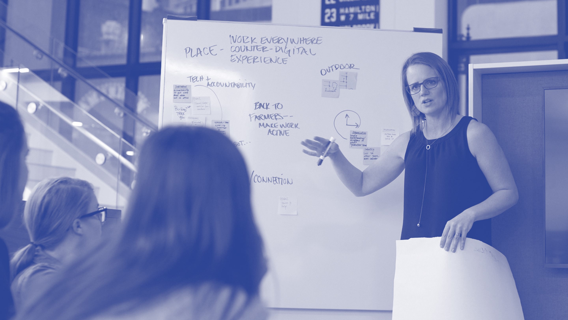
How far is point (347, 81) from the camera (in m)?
2.533
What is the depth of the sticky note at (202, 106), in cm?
250.4
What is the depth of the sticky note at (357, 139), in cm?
250.6
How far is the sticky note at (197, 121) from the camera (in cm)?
250.4
